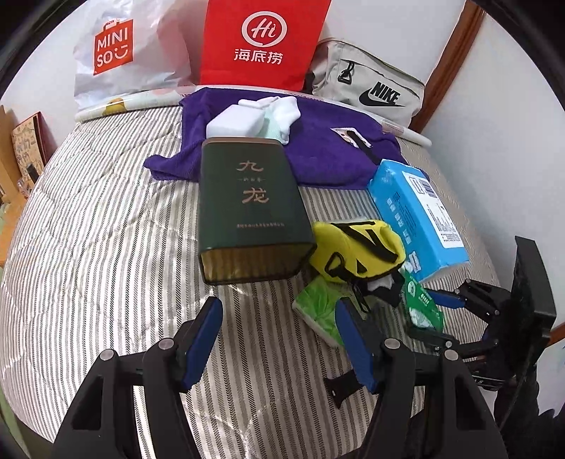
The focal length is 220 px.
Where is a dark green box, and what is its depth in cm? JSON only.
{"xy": [254, 224], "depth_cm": 13.8}
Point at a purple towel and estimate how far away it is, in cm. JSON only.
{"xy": [322, 160], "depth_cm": 23.8}
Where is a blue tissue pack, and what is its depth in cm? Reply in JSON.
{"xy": [405, 198], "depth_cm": 21.9}
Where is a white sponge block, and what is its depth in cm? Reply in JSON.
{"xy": [238, 120], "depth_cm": 22.3}
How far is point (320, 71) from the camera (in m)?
0.373
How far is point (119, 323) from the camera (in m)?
0.135
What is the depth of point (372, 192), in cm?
27.8
